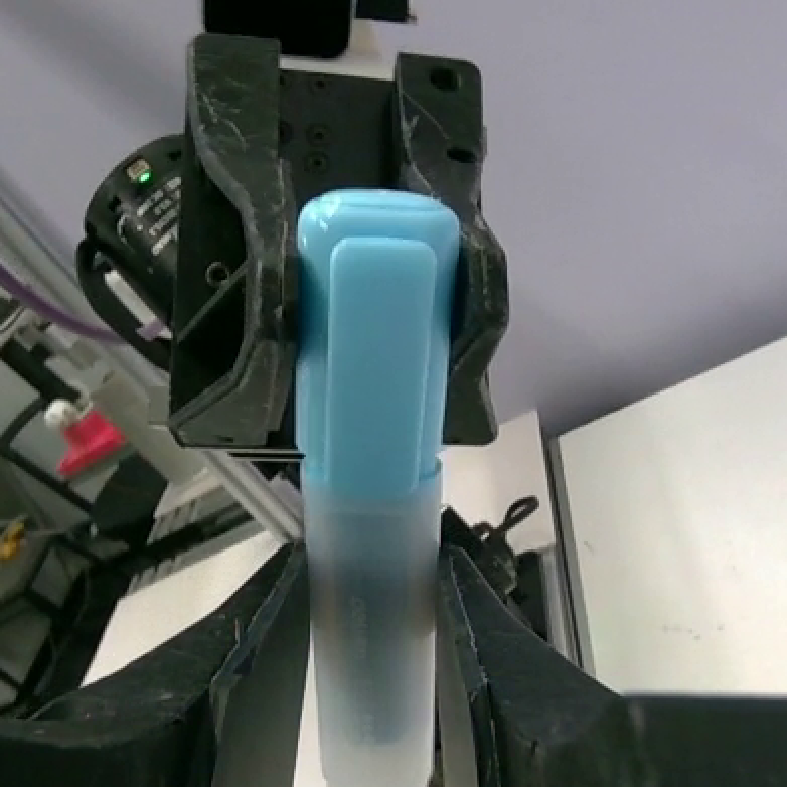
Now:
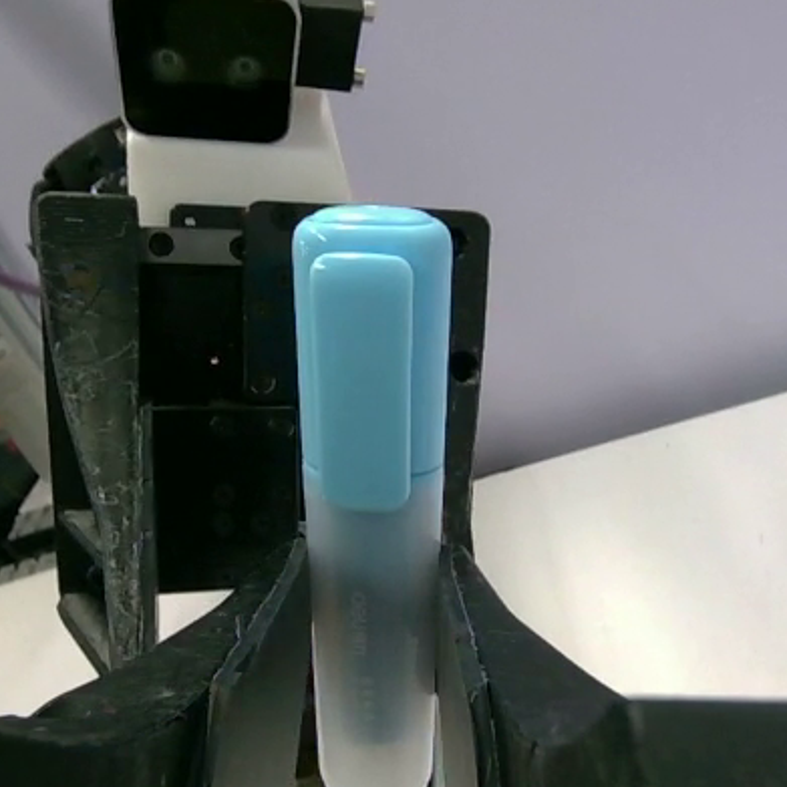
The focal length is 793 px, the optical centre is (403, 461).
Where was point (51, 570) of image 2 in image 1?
[184, 569]
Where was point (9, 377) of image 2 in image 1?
[122, 392]
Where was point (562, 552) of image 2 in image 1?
[680, 491]
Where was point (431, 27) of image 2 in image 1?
out of view
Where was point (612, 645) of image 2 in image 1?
[743, 585]
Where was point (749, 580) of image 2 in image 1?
out of view
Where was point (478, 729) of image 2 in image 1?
on the gripper
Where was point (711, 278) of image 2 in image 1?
out of view
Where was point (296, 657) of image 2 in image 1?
on the gripper
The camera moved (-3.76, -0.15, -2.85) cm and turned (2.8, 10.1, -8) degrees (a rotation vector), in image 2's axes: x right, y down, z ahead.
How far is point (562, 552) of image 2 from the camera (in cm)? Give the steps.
Same point in image 1: (680, 491)
Lens distortion: small
With the camera's turn undone = (680, 491) rotated by (-2.8, -10.1, 8) degrees = (523, 555)
Disparity in x = 523 - 562 = -39 px
Pixels from centre = 523 - 403 = 120 px
Depth = (focal length * move right - pixels from centre * move ahead) / disparity = (793 * (-3.76) - 120 * (-2.85)) / (-39) = (-2981.68 - (-342)) / (-39) = -2639.68 / (-39) = 67.7 cm
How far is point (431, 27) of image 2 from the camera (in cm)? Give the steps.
Same point in image 1: out of view, so can't triangulate
Estimated depth: about 61.4 cm
